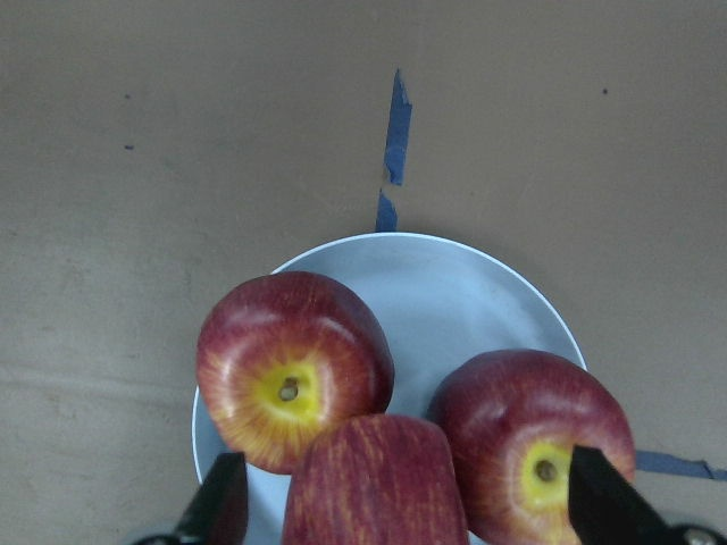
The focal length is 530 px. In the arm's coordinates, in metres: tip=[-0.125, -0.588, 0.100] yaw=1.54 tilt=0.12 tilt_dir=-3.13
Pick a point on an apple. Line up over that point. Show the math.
Apple: at (293, 357)
Going straight down, the gripper lands at: (405, 464)
Offset right in the image ≈ -0.037 m
Offset up in the image ≈ 0.030 m
Image right, in the arm's axes = (cos(yaw), sin(yaw)) = (cos(1.54), sin(1.54)) = (0.031, 1.000)
Image up, in the arm's axes = (-sin(yaw), cos(yaw)) = (-1.000, 0.031)
Move = offset right × image right + offset up × image up = -0.037 × (0.031, 1.000) + 0.030 × (-1.000, 0.031) = (-0.031, -0.036) m
Target = tip + move = (-0.125, -0.588) + (-0.031, -0.036) = (-0.156, -0.624) m
Length of the move = √((-0.031)² + (-0.036)²) = 0.048 m
Lined up before the move (within 0.02 m)? 0.048 ≥ 0.02, so no
